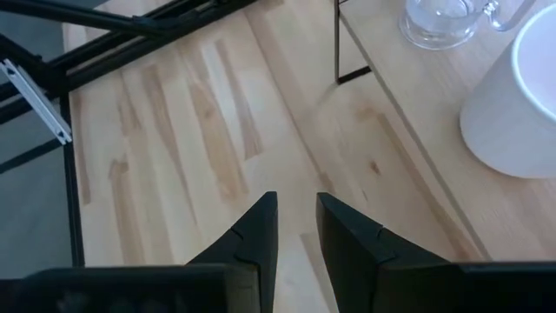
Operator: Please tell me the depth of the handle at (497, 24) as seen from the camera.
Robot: 25.1 cm
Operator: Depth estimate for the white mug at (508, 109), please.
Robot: 15.9 cm
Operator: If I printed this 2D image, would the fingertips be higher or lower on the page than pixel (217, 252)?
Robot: higher
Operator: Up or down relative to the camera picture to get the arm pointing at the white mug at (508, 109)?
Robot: up
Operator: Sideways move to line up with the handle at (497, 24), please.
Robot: right 18.6 cm
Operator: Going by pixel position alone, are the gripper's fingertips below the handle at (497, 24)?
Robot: yes
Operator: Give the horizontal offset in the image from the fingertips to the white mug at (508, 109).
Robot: right 12.0 cm
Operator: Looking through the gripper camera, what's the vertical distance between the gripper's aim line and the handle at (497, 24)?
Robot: up 7.8 cm
